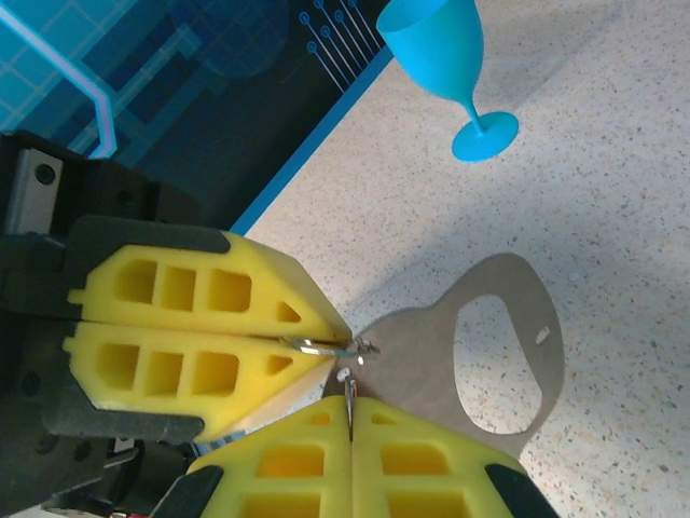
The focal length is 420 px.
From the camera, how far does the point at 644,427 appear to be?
24.8cm

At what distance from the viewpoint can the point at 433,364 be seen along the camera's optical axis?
0.349 metres

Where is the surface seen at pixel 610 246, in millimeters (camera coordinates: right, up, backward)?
(202, 13, -320)

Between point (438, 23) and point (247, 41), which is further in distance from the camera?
point (247, 41)

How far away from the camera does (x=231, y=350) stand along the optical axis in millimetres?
100

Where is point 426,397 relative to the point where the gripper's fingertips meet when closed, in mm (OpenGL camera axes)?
(62, -73, -243)

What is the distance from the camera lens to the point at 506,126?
0.454m

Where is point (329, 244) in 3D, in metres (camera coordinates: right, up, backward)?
(-0.021, 0.023, -0.520)

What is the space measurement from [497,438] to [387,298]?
0.168 m

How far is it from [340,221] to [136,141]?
31.8 centimetres

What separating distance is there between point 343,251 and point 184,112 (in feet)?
1.098

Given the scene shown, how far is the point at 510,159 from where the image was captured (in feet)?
1.407

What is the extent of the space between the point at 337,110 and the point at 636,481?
0.650m

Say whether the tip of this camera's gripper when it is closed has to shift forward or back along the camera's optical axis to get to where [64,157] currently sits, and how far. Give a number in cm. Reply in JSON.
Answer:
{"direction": "forward", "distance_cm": 3.5}

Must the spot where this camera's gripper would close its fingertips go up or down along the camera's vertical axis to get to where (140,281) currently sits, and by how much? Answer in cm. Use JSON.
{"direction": "up", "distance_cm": 3.0}

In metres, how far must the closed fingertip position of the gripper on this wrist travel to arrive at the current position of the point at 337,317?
0.026

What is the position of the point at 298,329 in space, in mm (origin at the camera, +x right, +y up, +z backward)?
(-12, -16, -101)

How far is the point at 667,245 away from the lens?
0.297 m

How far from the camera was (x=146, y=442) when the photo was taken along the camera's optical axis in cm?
38.6

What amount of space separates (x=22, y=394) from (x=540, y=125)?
18.28 inches

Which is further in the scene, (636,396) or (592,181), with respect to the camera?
(592,181)

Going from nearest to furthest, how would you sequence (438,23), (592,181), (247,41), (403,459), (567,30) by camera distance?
(403,459) → (438,23) → (592,181) → (567,30) → (247,41)

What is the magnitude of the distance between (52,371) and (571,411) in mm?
287

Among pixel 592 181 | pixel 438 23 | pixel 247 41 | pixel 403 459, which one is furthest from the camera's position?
pixel 247 41

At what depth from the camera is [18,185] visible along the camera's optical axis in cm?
11.6

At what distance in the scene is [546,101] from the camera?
0.447m

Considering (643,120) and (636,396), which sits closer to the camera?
(636,396)
